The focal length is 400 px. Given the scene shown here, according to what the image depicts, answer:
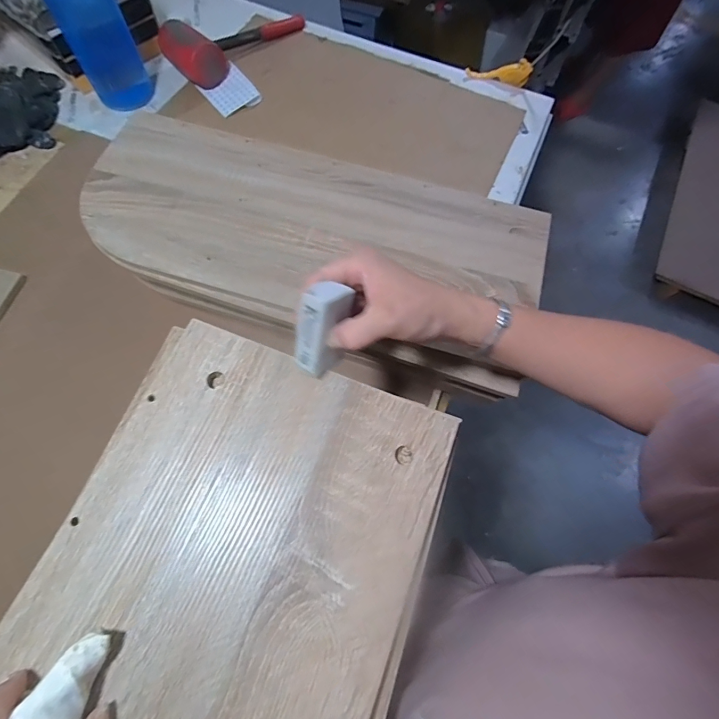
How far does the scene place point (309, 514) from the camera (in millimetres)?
283

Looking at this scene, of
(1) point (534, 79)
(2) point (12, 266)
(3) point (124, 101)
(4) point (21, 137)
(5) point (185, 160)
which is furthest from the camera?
(1) point (534, 79)

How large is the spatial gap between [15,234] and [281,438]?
608 mm

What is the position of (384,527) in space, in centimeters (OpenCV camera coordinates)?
(1.8, 11.9, 28.2)

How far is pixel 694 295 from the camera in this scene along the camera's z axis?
176.2 centimetres

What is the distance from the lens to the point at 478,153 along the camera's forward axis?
0.77 meters

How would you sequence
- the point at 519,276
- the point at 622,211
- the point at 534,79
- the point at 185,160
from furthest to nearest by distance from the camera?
the point at 622,211 > the point at 534,79 > the point at 185,160 > the point at 519,276

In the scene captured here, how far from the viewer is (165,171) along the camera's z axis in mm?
529

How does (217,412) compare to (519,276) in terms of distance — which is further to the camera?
(519,276)

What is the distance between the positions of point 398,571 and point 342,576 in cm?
3.8

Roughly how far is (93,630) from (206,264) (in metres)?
0.36

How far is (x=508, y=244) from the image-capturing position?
504 mm

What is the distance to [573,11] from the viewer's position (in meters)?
1.17

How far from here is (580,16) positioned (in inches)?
47.46

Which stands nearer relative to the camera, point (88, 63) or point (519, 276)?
point (519, 276)

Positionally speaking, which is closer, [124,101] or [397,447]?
[397,447]

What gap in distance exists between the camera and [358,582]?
0.881ft

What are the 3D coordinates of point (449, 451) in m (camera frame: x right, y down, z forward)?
(0.069, 0.071, 0.303)

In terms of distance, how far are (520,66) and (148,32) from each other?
2.538 feet

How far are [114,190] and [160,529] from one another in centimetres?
45.2

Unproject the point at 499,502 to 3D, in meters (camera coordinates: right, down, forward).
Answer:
(0.540, 0.553, 1.535)

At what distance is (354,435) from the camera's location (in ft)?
1.00

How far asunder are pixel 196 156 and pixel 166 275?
7.39 inches
